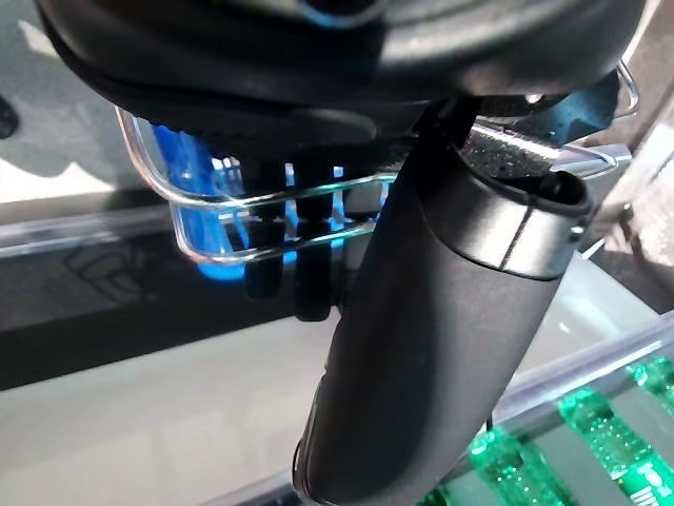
[request] Let me check the distance from the surface at 489,387 to the surface at 646,207. In millimetres, please.
[reply] 1188
[request] Let me check the distance from the surface at 14,315 to the surface at 41,244. In millimetres, please.
[reply] 124
[request] Let me check the distance from the surface at 126,173 to the surface at 44,147. In millimetres, please.
[reply] 103
